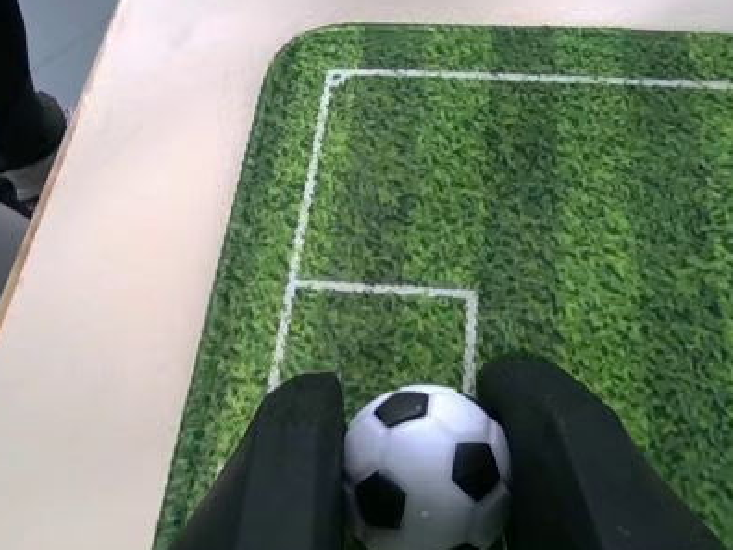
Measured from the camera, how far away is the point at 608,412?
7.7cm

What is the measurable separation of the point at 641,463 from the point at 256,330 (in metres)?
0.065

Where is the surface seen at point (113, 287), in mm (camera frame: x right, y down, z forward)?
(-42, 2, 123)

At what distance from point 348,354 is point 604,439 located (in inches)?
1.91

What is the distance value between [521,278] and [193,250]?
0.182 feet

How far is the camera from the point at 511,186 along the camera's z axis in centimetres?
12.8

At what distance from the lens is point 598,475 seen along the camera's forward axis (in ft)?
0.216

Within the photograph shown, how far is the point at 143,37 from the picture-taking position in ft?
0.509

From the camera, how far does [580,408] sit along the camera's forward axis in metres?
0.077

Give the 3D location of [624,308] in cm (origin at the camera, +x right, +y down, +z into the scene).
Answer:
(4.1, 0.5, 11.5)

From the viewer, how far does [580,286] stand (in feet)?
0.385

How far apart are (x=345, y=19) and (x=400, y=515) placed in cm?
11.0

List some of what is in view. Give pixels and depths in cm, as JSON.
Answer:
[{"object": "soccer ball", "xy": [428, 478], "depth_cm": 7.8}]

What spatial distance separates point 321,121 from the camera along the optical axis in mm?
137

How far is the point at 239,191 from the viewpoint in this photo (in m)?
0.129

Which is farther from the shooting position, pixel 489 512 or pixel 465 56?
pixel 465 56

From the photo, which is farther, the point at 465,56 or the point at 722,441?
the point at 465,56
